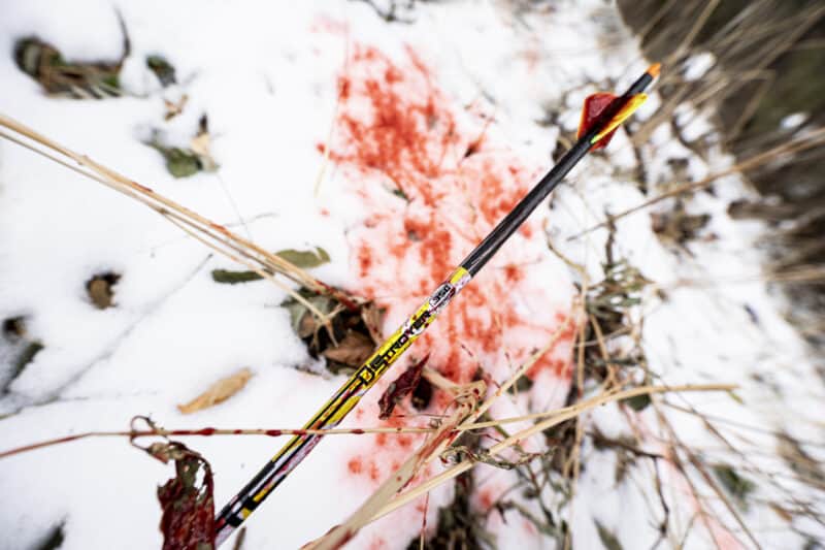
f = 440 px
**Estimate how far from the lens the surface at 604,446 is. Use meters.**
About 0.500 m

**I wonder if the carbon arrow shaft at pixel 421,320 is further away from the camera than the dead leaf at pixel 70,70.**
No

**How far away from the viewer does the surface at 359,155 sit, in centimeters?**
About 51.5 cm

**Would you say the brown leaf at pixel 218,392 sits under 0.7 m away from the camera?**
Yes

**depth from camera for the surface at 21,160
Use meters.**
About 0.367 m

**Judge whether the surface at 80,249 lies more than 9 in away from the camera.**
Yes

